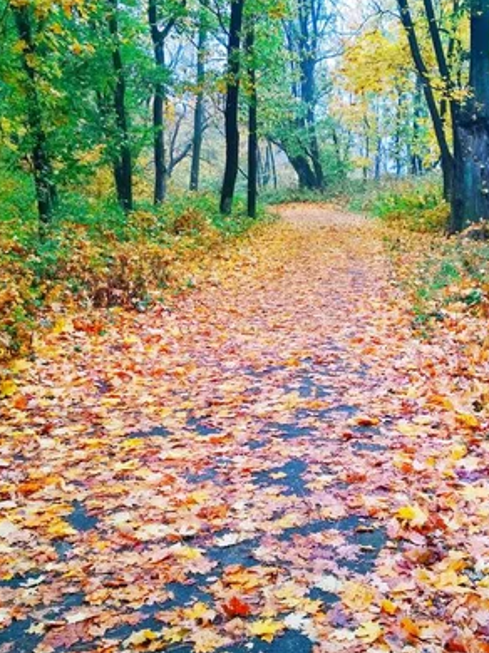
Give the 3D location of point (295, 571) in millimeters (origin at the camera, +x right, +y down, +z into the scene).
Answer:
(283, 1347, 3760)

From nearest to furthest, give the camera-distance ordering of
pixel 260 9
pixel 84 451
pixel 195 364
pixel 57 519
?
pixel 57 519 < pixel 84 451 < pixel 195 364 < pixel 260 9

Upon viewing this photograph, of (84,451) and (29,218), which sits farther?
(29,218)

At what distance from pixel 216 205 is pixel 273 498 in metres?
21.6

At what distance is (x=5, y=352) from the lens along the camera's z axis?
7.29m

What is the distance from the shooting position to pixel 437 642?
123 inches

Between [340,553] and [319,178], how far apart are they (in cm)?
3465

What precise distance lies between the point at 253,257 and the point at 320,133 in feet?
77.2

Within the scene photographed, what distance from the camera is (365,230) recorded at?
20244 mm

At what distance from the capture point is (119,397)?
672cm

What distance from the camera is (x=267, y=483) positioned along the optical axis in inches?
191

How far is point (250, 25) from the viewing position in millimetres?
18631

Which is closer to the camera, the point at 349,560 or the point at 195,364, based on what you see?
the point at 349,560

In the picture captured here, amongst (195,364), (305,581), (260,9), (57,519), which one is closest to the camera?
(305,581)

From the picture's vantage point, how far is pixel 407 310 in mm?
9285

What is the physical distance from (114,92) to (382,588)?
1680 cm

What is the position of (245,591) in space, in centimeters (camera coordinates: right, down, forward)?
(1, 140, 365)

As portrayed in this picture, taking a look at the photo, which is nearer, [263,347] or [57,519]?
[57,519]

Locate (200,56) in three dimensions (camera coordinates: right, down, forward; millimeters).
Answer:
(-1189, -7361, 18816)

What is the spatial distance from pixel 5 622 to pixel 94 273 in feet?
23.4

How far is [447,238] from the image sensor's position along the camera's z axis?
14.6 m

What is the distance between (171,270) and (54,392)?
5.41 metres

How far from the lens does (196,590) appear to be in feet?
12.1
